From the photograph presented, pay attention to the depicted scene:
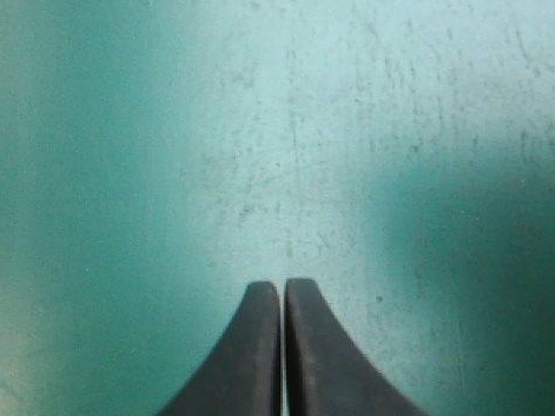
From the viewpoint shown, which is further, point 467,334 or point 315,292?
point 467,334

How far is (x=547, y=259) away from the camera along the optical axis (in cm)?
35.0

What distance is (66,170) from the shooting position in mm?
322

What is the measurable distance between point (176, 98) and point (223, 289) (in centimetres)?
11.3

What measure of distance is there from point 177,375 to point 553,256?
0.227 metres

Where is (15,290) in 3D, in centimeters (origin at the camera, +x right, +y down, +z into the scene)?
(-13.7, 4.3, 31.1)

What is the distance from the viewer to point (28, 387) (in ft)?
1.003

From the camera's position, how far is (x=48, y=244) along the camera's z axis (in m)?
0.316

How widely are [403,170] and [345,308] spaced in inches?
3.47

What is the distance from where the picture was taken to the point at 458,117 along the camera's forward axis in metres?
0.356

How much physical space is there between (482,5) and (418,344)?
21.6 cm

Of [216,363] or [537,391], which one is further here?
[537,391]

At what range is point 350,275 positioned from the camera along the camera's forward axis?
0.335m

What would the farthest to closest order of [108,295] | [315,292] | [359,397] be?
[108,295]
[315,292]
[359,397]

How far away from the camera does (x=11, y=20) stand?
1.079 feet

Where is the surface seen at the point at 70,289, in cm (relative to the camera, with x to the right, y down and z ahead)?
(-11.0, 4.3, 31.4)

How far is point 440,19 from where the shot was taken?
36.4 centimetres

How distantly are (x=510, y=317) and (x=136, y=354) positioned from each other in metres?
0.211

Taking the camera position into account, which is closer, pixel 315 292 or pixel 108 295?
pixel 315 292

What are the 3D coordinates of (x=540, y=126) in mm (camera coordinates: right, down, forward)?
(163, -51, 362)

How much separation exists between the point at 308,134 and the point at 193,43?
0.087 metres

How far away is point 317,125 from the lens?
1.130 ft

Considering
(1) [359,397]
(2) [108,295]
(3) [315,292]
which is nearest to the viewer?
(1) [359,397]
